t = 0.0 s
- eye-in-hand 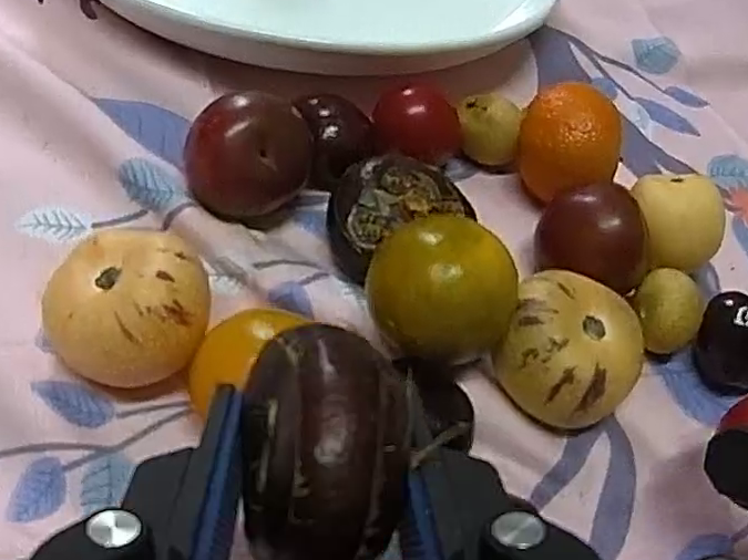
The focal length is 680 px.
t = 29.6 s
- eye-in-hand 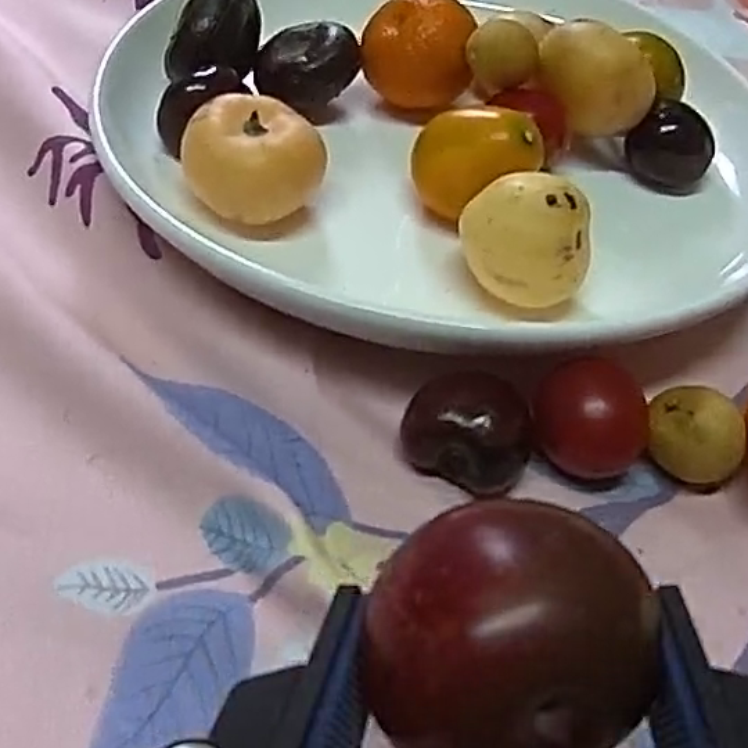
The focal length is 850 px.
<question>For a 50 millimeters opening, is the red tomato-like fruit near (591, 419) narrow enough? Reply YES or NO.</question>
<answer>YES</answer>
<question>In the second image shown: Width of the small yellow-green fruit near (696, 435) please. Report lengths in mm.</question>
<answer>27 millimeters</answer>
